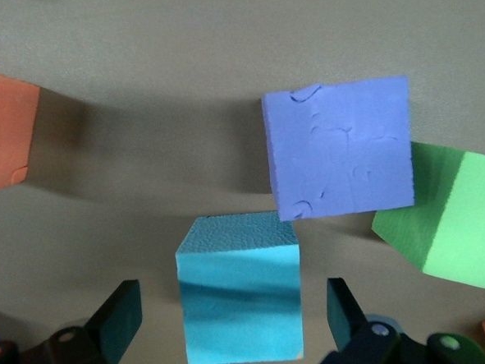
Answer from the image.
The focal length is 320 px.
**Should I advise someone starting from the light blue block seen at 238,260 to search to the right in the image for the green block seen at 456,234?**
Yes.

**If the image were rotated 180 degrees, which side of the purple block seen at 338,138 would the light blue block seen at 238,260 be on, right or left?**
Right.

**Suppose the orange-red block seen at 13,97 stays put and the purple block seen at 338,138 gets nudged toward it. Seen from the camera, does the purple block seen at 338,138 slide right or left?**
Left.

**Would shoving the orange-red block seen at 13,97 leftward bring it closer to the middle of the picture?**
No.

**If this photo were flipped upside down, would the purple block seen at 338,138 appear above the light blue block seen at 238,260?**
No.

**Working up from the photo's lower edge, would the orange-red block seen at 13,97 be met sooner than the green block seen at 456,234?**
No.

